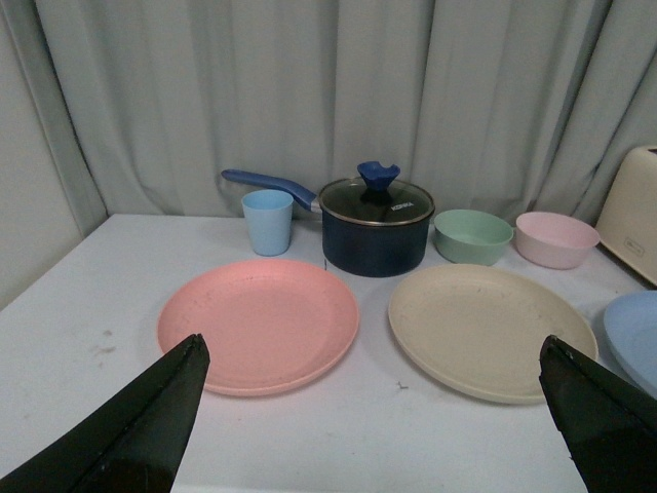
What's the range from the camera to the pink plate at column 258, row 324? 492 millimeters
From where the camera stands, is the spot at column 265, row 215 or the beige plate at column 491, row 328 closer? the beige plate at column 491, row 328
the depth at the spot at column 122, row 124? 634 millimeters
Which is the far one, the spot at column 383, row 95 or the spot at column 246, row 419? the spot at column 383, row 95
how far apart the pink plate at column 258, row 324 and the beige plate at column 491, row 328 277 millimeters
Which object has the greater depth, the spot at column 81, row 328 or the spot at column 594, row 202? the spot at column 594, row 202
